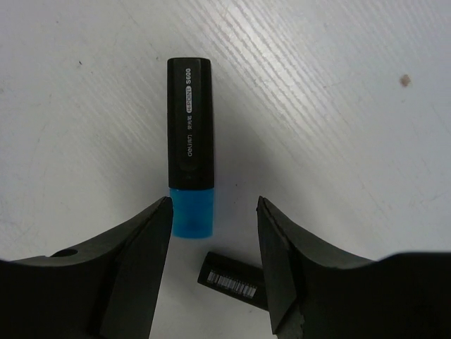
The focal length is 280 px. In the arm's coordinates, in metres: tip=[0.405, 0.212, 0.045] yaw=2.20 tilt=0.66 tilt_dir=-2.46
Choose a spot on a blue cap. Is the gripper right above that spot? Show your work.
Blue cap: at (193, 205)
Going straight down, the gripper lands at: (216, 192)
Offset right in the image: about -0.014 m
Offset up in the image: about -0.005 m
Image right, in the arm's axes = (cos(yaw), sin(yaw)) = (cos(2.20), sin(2.20)) = (-0.589, 0.808)
Image up, in the arm's axes = (-sin(yaw), cos(yaw)) = (-0.808, -0.589)
Move = offset right * image right + offset up * image up = -0.014 * (-0.589, 0.808) + (-0.005) * (-0.808, -0.589) = (0.012, -0.008) m
New position = tip + move = (0.405, 0.212) + (0.012, -0.008) = (0.417, 0.204) m
Length of the move = sqrt(0.012^2 + (-0.008)^2) = 0.014 m
Lined up (within 0.02 m)? 0.014 < 0.02, so yes
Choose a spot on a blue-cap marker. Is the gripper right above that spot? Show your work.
Blue-cap marker: at (190, 98)
Going straight down, the gripper lands at: (216, 192)
Offset right in the image: about -0.014 m
Offset up in the image: about 0.056 m
Image right, in the arm's axes = (cos(yaw), sin(yaw)) = (cos(2.20), sin(2.20)) = (-0.589, 0.808)
Image up, in the arm's axes = (-sin(yaw), cos(yaw)) = (-0.808, -0.589)
Move = offset right * image right + offset up * image up = -0.014 * (-0.589, 0.808) + 0.056 * (-0.808, -0.589) = (-0.037, -0.044) m
New position = tip + move = (0.405, 0.212) + (-0.037, -0.044) = (0.368, 0.168) m
Length of the move = sqrt((-0.037)^2 + (-0.044)^2) = 0.057 m
Lined up (within 0.02 m)? 0.057 >= 0.02, so no
